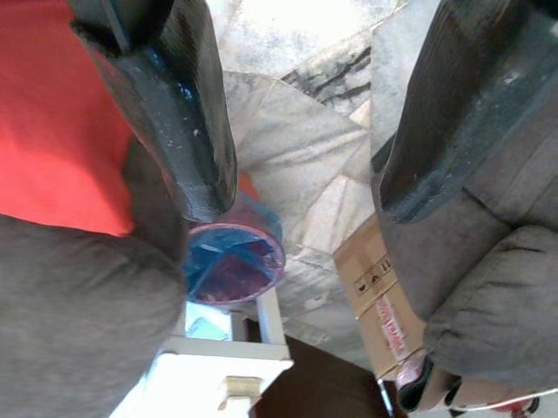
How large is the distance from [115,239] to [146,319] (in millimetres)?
86

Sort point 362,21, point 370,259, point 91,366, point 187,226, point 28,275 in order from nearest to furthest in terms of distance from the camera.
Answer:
1. point 28,275
2. point 91,366
3. point 187,226
4. point 362,21
5. point 370,259

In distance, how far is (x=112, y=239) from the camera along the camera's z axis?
34.0 cm

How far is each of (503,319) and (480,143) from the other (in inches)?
21.52

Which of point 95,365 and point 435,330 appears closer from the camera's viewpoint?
point 95,365

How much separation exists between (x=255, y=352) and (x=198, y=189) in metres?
0.89

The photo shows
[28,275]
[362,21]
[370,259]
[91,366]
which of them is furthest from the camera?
[370,259]

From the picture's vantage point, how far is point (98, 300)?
31.7cm

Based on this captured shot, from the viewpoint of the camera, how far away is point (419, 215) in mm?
89

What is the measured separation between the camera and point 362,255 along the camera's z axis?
40.96 inches

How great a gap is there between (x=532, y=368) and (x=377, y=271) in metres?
0.46

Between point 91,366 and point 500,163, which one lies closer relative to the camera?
point 91,366

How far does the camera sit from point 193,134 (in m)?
0.06

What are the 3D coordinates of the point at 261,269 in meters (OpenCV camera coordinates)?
(-0.046, 0.133, 0.802)

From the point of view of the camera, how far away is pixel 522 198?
53.5 centimetres

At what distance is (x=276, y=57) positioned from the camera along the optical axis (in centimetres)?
71.7

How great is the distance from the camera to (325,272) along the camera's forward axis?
1223 millimetres

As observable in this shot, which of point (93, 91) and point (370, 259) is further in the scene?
point (370, 259)

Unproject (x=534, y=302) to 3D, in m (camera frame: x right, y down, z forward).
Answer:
(0.363, 0.129, 0.486)

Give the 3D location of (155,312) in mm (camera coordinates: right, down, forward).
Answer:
(-128, 102, 349)

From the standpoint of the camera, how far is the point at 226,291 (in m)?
0.84

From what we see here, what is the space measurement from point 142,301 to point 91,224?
9.1 centimetres

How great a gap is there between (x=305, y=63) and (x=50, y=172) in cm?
59.2
